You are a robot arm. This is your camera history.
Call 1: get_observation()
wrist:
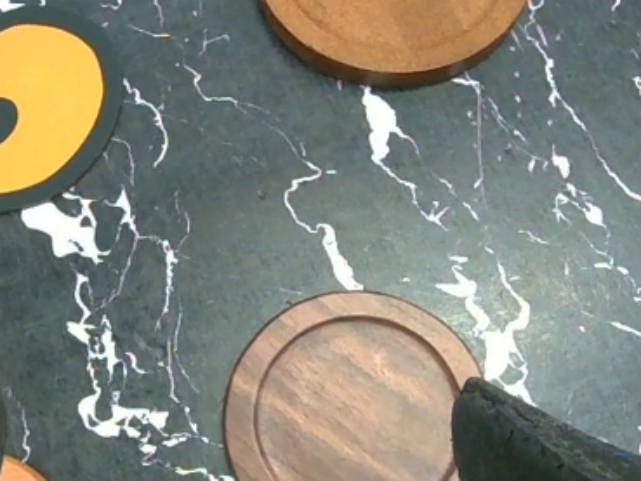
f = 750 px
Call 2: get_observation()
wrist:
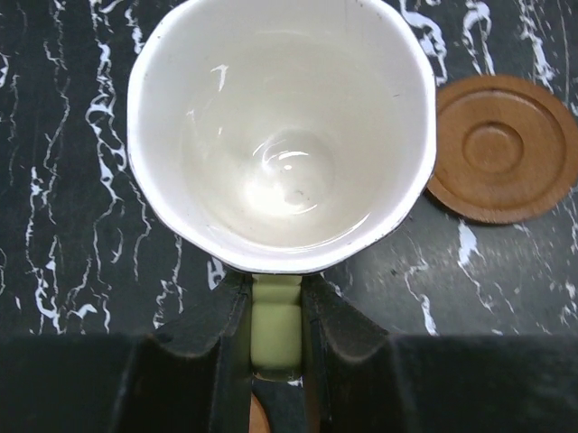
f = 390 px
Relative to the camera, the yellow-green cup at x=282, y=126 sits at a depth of 12.8 cm.
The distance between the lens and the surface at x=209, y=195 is 11.5 cm.
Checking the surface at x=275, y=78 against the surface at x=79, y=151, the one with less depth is the surface at x=275, y=78.
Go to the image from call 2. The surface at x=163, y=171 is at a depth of 10.3 cm.
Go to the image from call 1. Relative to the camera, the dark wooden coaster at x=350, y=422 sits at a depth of 24.8 cm.
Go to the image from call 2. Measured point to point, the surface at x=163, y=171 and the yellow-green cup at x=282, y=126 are 4.3 cm apart.
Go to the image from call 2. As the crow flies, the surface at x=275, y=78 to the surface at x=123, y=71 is 28.4 cm.
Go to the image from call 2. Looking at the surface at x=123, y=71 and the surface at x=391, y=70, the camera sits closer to the surface at x=391, y=70.
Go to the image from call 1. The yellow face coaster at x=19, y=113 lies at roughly 28.5 cm from the camera.
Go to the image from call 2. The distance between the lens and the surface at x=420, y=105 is 10.0 cm.
